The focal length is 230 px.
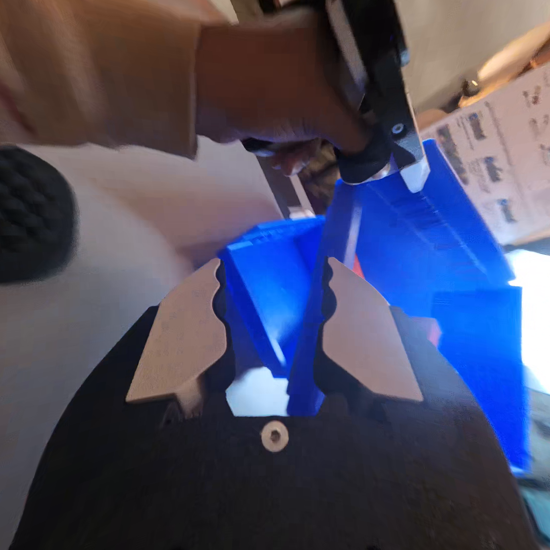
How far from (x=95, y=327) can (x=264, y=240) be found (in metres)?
0.303

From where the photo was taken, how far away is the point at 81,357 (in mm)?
207

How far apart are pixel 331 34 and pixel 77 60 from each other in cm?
12.3

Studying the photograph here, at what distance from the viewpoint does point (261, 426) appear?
5.1 cm

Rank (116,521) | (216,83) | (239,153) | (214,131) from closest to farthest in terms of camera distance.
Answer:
(116,521)
(216,83)
(214,131)
(239,153)

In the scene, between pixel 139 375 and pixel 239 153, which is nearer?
pixel 139 375

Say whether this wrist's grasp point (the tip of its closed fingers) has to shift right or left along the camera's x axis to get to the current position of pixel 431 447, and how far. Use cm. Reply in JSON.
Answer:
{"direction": "right", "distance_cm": 3.5}

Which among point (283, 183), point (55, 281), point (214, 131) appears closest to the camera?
point (214, 131)

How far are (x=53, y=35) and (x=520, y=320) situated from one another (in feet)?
1.548

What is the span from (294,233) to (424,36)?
4.882 m

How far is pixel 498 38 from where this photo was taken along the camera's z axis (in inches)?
119.06

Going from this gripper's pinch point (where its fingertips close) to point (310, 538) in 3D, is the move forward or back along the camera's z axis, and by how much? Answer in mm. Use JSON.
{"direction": "back", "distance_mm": 107}

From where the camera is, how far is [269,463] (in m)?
0.045

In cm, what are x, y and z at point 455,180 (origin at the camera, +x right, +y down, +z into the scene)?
(14.6, -7.7, 18.8)

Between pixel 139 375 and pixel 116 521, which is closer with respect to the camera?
pixel 116 521

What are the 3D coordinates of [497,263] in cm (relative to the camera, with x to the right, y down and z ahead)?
(26.0, -1.3, 27.0)

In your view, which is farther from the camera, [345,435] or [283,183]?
[283,183]

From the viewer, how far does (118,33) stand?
0.343 feet

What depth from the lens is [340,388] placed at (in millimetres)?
69

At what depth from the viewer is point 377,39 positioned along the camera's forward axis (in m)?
0.102

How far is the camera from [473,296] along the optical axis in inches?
13.09

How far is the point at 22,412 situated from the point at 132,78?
0.240 m

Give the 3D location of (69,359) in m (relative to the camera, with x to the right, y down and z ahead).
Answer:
(-0.179, 0.074, 0.201)

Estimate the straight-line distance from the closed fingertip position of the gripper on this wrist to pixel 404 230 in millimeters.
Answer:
183

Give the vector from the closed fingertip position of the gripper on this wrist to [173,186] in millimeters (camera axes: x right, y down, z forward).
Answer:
(-152, -124, 201)

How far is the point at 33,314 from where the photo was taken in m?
0.193

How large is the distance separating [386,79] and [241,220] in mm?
355
